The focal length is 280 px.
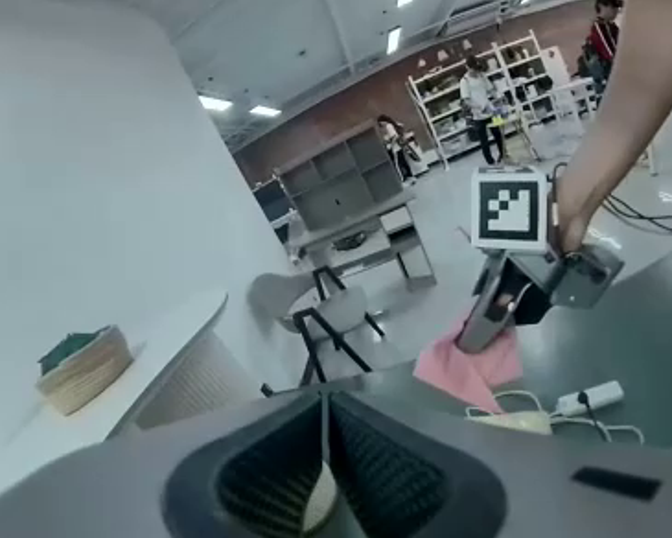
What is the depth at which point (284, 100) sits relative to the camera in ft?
14.903

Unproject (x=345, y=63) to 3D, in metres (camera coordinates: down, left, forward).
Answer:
(-3.739, -0.206, 4.334)

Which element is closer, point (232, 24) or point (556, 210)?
point (556, 210)

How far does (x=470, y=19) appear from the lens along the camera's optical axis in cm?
384.8

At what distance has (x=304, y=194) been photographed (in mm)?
2289

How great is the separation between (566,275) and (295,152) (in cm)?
512.6

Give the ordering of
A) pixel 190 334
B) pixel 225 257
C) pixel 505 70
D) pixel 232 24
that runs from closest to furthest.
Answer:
1. pixel 190 334
2. pixel 225 257
3. pixel 232 24
4. pixel 505 70

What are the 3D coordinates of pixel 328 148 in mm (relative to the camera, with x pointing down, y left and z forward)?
(-952, 52, 2073)

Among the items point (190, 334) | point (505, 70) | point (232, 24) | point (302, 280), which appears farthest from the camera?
point (505, 70)

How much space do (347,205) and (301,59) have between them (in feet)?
9.789

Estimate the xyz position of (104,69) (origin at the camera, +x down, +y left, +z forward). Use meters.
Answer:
(-1.009, 1.169, 0.943)

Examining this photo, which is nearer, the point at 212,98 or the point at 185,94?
the point at 185,94

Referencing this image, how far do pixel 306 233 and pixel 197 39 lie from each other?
7.254ft

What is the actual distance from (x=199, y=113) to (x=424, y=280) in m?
2.139

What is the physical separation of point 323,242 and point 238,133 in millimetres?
3644

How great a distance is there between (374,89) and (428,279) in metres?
4.081

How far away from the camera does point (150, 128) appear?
118.6 cm

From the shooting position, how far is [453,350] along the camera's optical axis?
300 mm

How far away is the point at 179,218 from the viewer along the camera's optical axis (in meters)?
1.230

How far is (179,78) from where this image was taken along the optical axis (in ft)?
5.063

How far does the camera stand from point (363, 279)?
2741mm

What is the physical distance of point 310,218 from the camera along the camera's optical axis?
2378 mm

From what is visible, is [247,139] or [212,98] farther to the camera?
[247,139]
